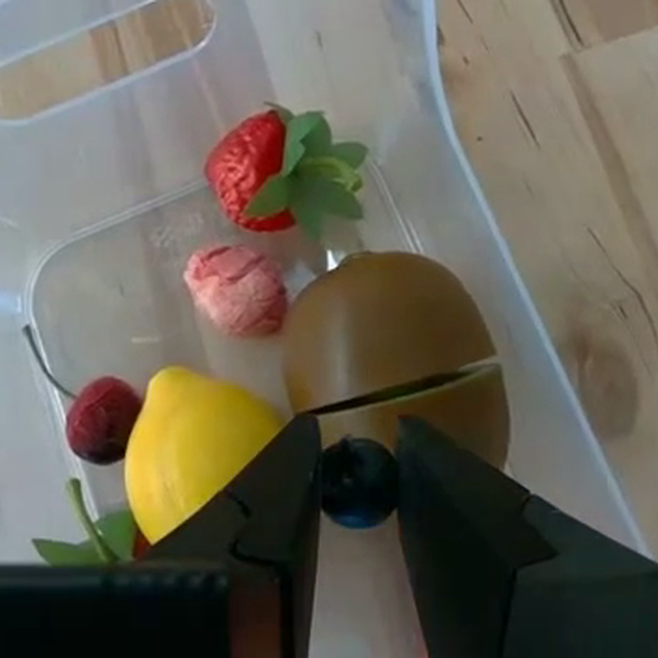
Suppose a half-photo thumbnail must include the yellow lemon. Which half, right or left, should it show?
left
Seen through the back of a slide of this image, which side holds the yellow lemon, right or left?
right
